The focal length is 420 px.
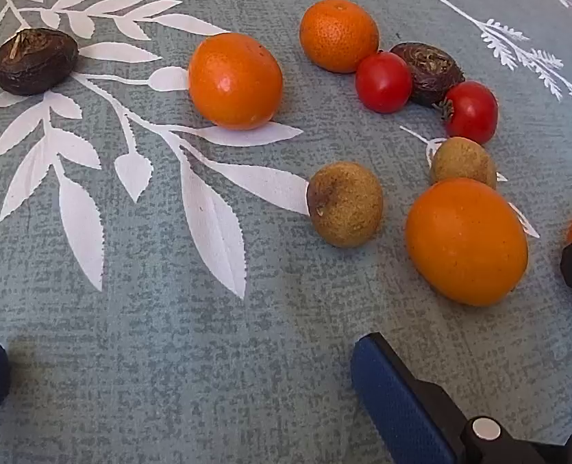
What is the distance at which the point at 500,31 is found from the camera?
27.0 centimetres

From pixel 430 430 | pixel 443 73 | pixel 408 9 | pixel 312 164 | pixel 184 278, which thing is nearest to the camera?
pixel 430 430

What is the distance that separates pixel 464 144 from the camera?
148mm

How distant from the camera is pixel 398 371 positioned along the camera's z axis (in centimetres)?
9.5

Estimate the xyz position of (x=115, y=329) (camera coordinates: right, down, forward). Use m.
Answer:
(-0.047, 0.028, 0.110)

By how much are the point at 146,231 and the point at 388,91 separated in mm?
118

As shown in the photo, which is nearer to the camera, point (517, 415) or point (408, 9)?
point (517, 415)

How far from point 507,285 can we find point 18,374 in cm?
14.9

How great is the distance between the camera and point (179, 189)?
0.14m

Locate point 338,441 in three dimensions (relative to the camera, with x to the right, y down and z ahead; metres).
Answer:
(0.017, 0.056, 0.104)

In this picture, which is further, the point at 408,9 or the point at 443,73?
the point at 408,9

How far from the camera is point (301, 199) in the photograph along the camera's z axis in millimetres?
151

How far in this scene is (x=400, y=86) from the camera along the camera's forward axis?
0.17 metres

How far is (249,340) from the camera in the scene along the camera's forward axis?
0.12 meters

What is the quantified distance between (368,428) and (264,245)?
0.07m

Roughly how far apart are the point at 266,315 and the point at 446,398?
2.29 inches

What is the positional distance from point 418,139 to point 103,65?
15.0cm

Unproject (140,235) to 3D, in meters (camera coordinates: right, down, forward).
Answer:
(-0.046, 0.001, 0.129)

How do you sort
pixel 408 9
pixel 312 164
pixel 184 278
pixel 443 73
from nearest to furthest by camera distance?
pixel 184 278 → pixel 312 164 → pixel 443 73 → pixel 408 9

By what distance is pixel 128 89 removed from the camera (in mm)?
170

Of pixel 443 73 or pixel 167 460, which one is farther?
pixel 443 73

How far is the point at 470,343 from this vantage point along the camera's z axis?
0.13 metres

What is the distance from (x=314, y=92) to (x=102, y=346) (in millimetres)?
140
